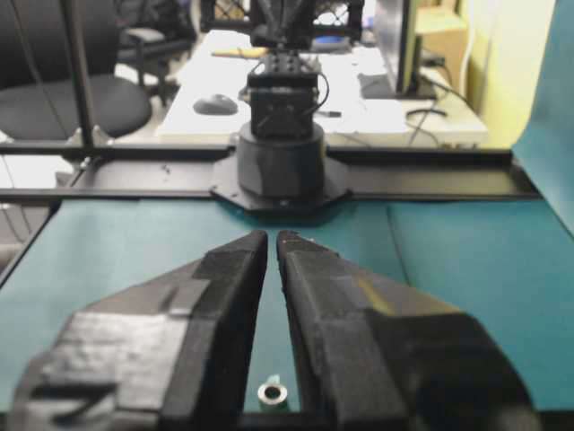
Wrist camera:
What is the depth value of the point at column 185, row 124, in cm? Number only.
103.7
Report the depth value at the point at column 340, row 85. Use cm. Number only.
122.0
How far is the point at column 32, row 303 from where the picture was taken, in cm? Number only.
55.1
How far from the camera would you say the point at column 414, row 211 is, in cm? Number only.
70.0
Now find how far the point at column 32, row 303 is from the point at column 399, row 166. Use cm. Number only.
50.0
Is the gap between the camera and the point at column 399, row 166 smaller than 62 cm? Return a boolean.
False
